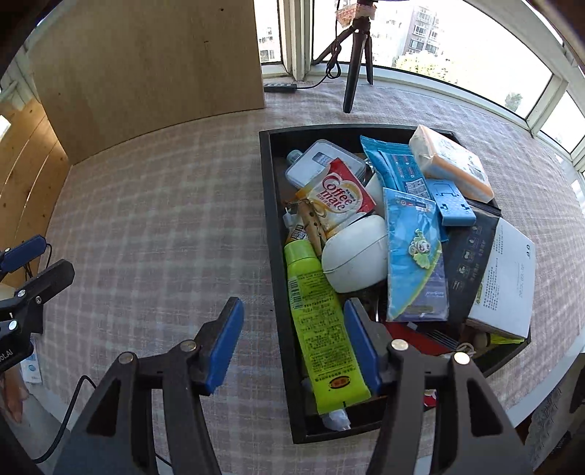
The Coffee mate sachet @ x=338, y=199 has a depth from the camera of 20.2 centimetres.
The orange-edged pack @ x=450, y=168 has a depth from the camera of 18.7 centimetres.
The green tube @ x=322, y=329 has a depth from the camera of 16.7 centimetres.
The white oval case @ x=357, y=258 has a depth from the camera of 15.5 centimetres.
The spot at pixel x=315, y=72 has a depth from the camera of 37.5 centimetres.
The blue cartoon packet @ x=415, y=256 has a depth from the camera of 14.8 centimetres.
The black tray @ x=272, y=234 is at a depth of 20.3 centimetres.
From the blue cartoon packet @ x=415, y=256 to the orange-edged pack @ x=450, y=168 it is 12.5 centimetres.
